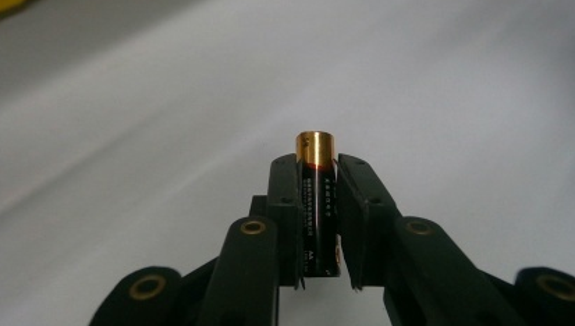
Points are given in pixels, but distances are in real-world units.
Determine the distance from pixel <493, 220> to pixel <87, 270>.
I'd say 17.1 centimetres.
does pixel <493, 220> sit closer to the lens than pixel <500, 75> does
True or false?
true
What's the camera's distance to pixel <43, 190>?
Around 12.1 centimetres.
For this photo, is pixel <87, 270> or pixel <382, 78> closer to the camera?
That would be pixel <87, 270>.
